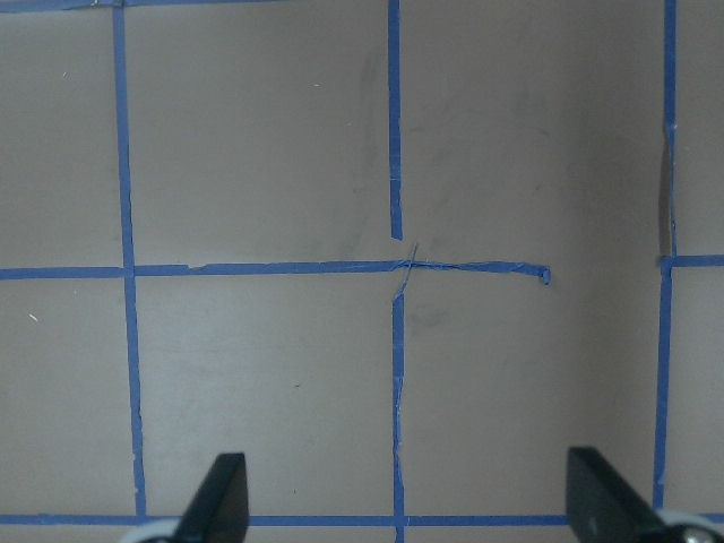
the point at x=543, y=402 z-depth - 47.5 centimeters.
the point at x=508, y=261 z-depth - 46.7 centimeters.
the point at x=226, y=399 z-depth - 48.5 centimeters.
